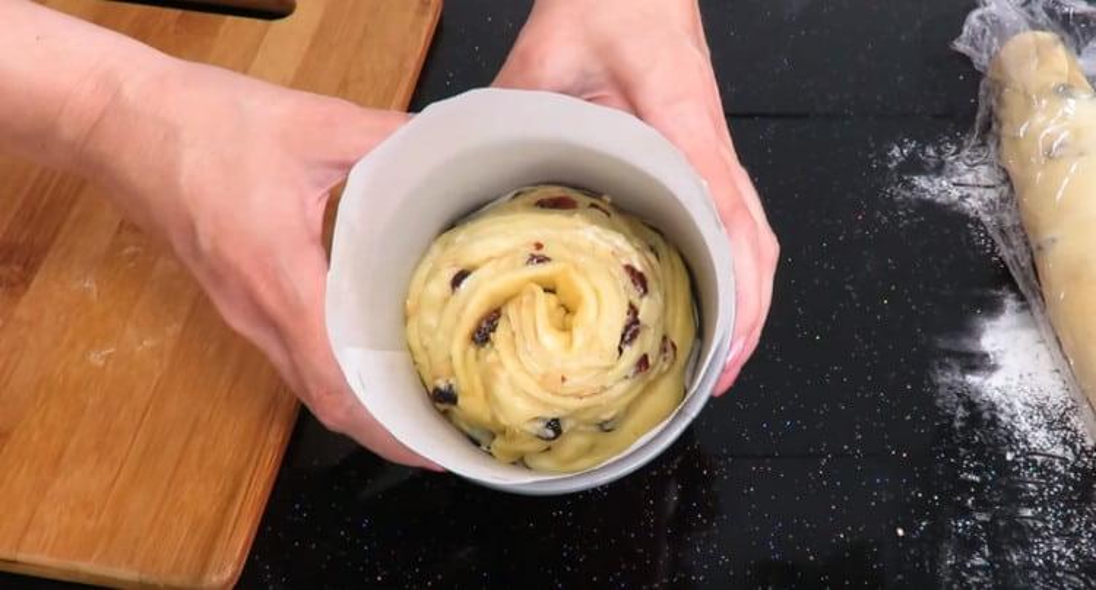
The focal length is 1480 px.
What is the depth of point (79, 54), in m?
0.589
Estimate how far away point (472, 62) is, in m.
0.749
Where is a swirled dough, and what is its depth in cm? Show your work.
Location: (553, 329)
Opposite edges: (409, 288), (684, 364)
Size in pixels = sqrt((684 - 409)**2 + (364 - 288)**2) = 285 px
Physical size ~ 10.5 cm
Depth = focal length * physical size / size in pixels = 1480 * 10.5 / 285 = 54.5 cm
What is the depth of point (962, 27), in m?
0.741
